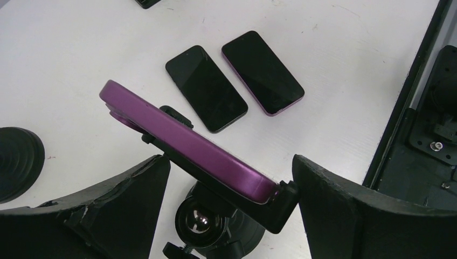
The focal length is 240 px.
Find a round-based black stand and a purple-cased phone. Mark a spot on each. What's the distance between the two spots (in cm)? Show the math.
Round-based black stand: pixel (21, 145), depth ≈ 34.1 cm
Purple-cased phone: pixel (127, 109), depth ≈ 8.7 cm
Gap across the image ≈ 27.4 cm
Depth gap = 34.1 - 8.7 = 25.4 cm
Total distance = √(gap across the image² + depth gap²) = √(27.4² + 25.4²) = 37.4 cm
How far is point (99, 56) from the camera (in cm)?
40.1
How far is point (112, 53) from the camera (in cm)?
40.2
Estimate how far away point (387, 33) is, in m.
0.395
